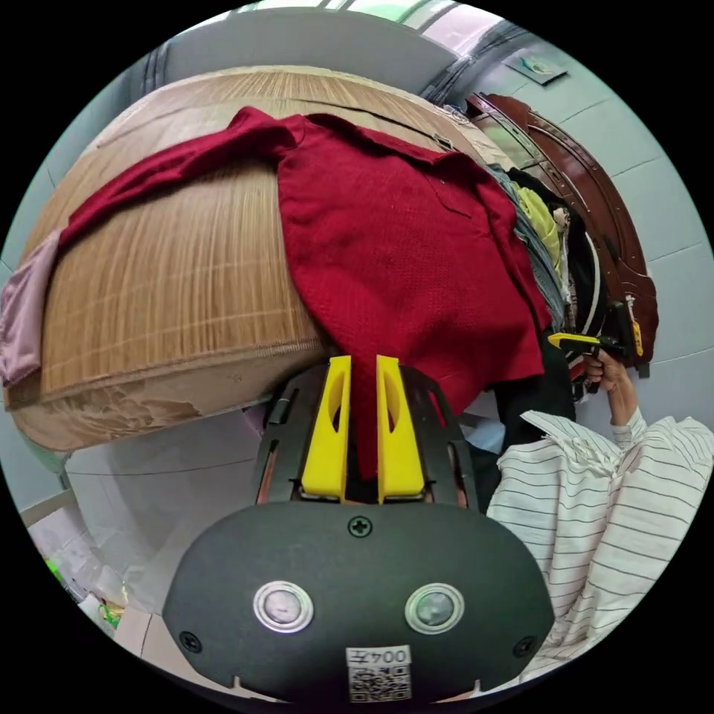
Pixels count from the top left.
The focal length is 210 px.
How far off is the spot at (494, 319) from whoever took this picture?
0.370 m.
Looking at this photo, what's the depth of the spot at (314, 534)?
0.044 m.
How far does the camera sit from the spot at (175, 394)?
0.199 m.
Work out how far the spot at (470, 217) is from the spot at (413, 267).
0.331 m.
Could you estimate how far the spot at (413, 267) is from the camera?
0.312 m.
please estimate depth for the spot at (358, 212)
0.291 m.
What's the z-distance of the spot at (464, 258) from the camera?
0.374 m.
